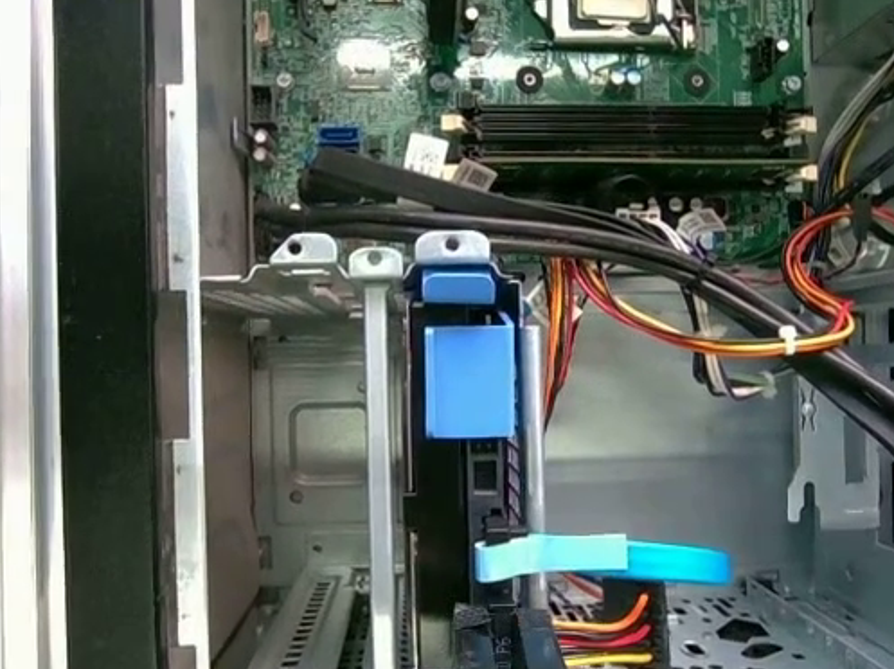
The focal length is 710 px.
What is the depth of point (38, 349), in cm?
31.3
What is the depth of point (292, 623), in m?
0.25
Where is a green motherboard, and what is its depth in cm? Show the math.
Pixel: (342, 53)
Edge pixels: (249, 59), (803, 59)
Span in pixels = 803 − 249 = 554 px
Actual span ≈ 24.4 cm
Depth = focal length × actual span ÷ span in pixels = 710 × 24.4 ÷ 554 = 31.3 cm
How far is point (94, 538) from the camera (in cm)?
14.3
